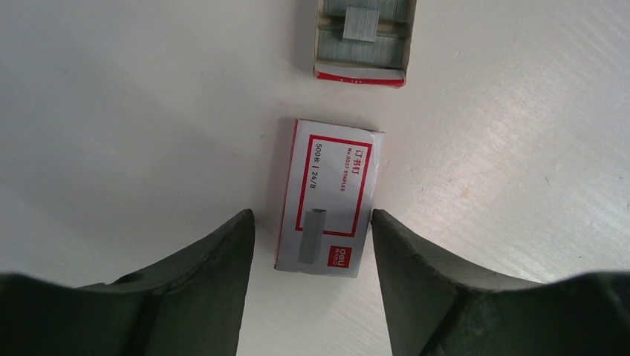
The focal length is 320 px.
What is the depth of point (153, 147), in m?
0.145
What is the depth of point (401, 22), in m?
0.129
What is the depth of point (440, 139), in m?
0.148
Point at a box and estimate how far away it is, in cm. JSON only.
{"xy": [335, 151], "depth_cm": 13.5}
